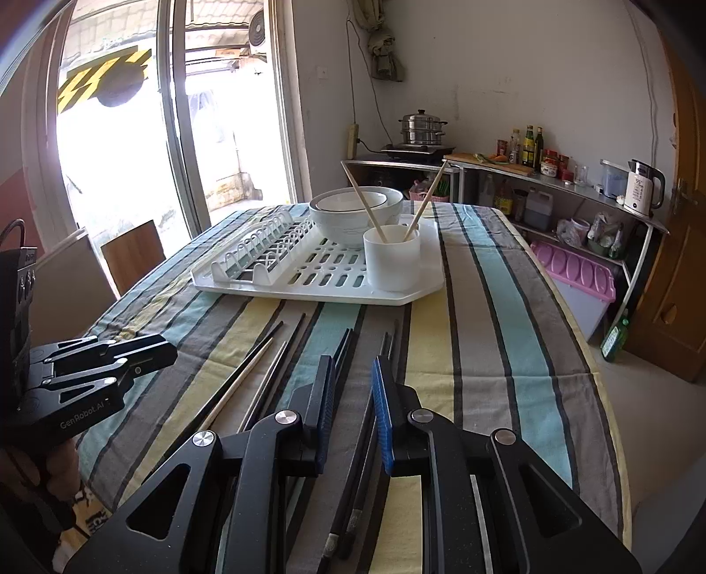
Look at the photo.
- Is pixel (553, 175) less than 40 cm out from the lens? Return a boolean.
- False
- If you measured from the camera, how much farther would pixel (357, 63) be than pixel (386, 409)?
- Roughly 117.2 cm farther from the camera.
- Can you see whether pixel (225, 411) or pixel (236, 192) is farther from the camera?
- I think pixel (236, 192).
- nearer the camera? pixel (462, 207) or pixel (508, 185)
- I'd say pixel (462, 207).
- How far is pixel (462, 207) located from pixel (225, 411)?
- My estimate is 63.1 cm.
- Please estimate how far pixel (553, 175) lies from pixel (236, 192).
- Looks like 271.3 cm.
